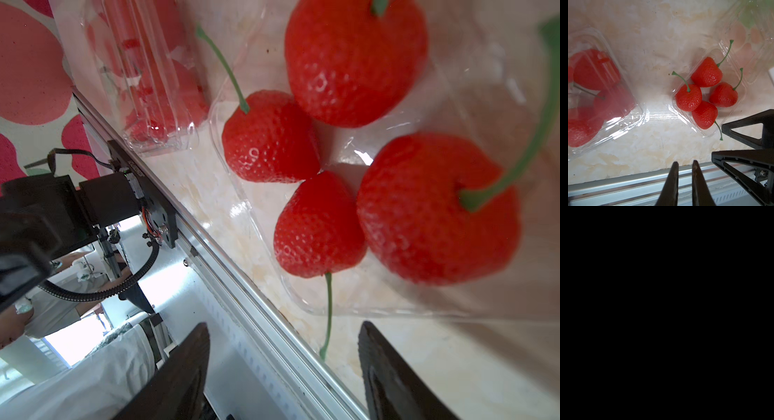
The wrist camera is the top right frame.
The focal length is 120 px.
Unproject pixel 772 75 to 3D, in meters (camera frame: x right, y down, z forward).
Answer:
(0.090, -0.022, 0.092)

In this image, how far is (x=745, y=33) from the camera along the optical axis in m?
0.18

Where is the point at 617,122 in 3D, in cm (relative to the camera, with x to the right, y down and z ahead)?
(-7.4, 2.5, 17.2)

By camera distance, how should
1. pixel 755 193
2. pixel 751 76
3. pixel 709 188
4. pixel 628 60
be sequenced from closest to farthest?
pixel 755 193
pixel 628 60
pixel 751 76
pixel 709 188

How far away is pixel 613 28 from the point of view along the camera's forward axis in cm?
13.9

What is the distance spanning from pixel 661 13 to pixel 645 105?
0.379 feet

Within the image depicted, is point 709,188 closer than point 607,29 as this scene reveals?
No

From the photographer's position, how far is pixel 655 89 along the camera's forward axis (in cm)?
17.0

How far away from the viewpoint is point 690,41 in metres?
0.16

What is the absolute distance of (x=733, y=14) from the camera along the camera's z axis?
16.2 centimetres

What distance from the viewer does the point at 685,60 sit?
167 millimetres

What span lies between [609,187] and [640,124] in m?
0.11

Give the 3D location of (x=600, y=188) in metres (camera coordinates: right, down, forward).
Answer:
(-0.110, 0.126, 0.197)

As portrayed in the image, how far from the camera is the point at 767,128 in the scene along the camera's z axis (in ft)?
0.47

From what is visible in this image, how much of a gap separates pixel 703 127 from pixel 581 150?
174mm

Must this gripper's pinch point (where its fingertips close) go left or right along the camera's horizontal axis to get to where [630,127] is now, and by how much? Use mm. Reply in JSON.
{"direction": "left", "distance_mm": 70}

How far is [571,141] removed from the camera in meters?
0.13

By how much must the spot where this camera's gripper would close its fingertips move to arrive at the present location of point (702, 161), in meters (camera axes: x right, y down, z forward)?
(0.056, 0.064, 0.140)

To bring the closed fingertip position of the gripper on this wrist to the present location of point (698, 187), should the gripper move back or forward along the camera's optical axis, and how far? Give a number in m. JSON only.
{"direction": "back", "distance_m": 0.029}

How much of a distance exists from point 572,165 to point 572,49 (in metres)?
0.14

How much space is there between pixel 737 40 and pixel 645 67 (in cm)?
15.2

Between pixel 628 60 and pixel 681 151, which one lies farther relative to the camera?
pixel 681 151

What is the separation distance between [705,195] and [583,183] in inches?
8.14

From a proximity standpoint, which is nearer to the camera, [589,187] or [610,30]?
[610,30]

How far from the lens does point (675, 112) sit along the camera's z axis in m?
0.19

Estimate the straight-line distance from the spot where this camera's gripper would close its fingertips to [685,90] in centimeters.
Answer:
8.9

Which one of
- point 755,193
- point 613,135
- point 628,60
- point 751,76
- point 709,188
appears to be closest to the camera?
point 755,193
